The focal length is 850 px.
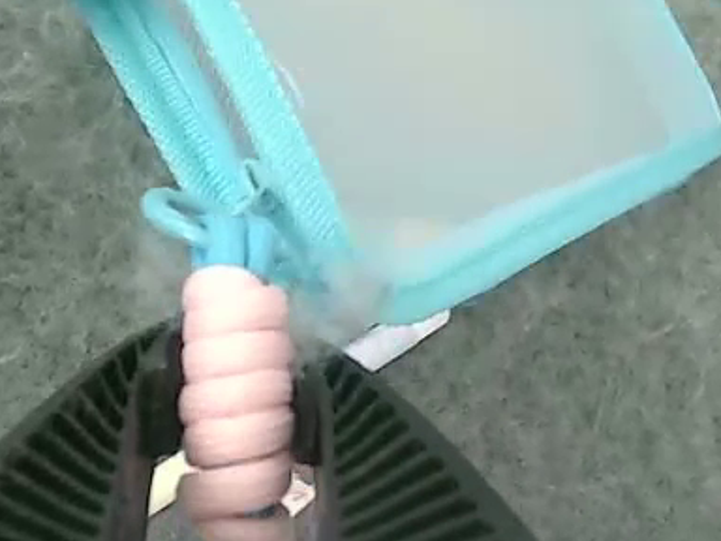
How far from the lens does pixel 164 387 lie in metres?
0.121

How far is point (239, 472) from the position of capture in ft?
0.401

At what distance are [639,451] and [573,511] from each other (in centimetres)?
3.2

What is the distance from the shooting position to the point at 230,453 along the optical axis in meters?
0.121

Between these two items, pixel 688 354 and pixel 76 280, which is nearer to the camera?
pixel 76 280

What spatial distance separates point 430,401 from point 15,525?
219 mm

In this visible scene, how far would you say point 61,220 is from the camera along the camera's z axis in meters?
0.275

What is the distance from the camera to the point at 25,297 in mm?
271

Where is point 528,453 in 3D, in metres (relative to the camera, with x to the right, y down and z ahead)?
(0.056, 0.062, 0.304)

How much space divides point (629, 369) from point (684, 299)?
0.108 feet

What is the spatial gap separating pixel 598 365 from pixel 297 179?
0.589 ft

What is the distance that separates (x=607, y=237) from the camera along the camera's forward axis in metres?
0.318

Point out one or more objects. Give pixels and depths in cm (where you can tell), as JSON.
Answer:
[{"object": "pouch", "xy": [425, 51]}, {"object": "small white tag", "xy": [397, 340], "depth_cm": 29.5}]

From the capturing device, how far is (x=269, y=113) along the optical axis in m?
0.170

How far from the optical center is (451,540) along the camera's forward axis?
0.093 metres

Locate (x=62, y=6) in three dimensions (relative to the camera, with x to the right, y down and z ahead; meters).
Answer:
(-0.103, -0.091, 0.281)
